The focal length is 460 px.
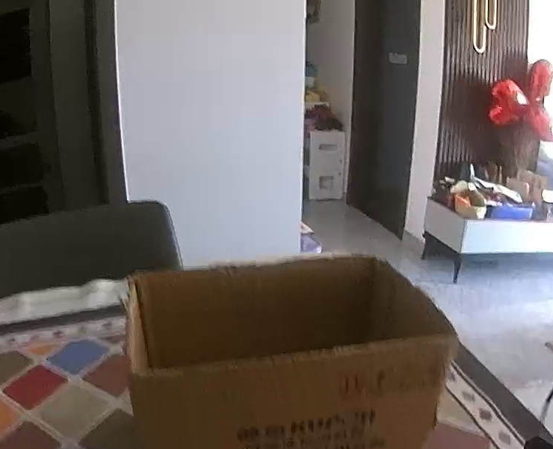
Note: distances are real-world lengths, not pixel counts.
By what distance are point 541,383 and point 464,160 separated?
1.460m

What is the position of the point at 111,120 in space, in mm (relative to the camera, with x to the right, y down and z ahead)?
(-495, -345, 1322)

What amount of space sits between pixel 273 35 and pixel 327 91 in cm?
263.0

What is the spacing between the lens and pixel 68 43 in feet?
4.442

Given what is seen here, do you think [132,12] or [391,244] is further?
[391,244]

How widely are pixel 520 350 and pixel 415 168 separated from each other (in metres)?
1.356

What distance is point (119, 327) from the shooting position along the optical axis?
58.0 cm

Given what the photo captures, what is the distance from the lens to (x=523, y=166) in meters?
2.560

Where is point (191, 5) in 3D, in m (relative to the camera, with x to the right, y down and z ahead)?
(-0.247, -0.701, 1.291)

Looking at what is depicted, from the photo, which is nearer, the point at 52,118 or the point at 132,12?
the point at 132,12

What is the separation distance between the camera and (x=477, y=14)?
2.273 meters

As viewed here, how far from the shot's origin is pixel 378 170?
11.774 ft

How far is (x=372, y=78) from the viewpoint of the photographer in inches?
137.61

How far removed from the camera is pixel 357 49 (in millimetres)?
3400

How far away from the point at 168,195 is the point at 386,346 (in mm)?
1266

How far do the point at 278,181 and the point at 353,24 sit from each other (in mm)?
2380

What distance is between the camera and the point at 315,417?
0.289m

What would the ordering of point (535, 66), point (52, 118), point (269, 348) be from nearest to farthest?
point (269, 348) < point (52, 118) < point (535, 66)

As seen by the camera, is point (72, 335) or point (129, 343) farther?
point (72, 335)

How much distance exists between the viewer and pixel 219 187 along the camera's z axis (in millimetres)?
1513

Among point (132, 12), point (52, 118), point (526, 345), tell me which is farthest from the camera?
point (526, 345)

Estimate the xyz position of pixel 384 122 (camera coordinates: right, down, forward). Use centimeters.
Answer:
(82.0, -82.0, 343.4)

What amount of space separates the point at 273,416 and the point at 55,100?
4.984 ft
